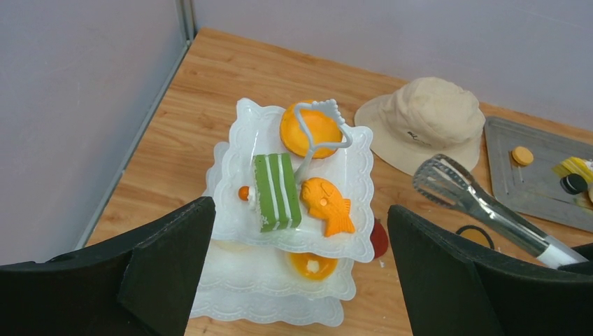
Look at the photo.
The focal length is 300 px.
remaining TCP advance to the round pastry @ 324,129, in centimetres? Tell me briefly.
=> Close to 13.5 centimetres.
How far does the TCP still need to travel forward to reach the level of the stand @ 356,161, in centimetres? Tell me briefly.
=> The stand: 12.8 centimetres.
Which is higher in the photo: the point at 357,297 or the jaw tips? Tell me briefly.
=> The jaw tips are higher in the photo.
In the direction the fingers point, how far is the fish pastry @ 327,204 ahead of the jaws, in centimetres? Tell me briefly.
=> 7.1 centimetres or so.
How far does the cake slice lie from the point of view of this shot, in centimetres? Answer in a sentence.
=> The camera is 25.4 centimetres from the cake slice.
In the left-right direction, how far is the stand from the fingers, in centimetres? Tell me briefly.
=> Roughly 5.5 centimetres right for the stand.
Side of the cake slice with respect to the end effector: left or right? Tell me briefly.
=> From what I can see, left.
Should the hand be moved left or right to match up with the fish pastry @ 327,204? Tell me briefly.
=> Right, as far as I can tell.
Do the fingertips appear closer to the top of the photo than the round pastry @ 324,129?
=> No.
